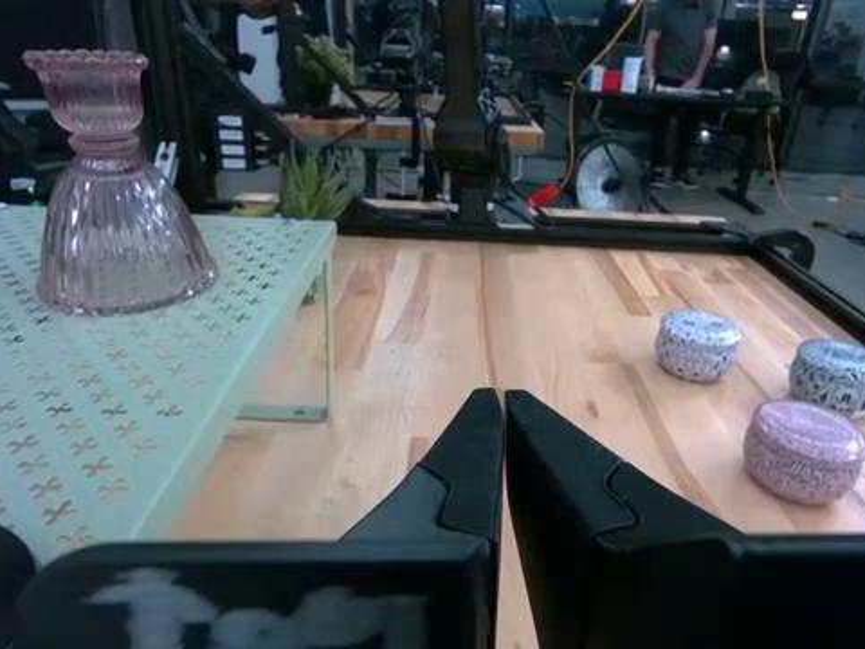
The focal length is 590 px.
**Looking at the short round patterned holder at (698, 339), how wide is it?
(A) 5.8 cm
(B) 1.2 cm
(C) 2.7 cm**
A

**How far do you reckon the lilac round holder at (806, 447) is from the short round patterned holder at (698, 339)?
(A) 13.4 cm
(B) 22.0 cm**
A

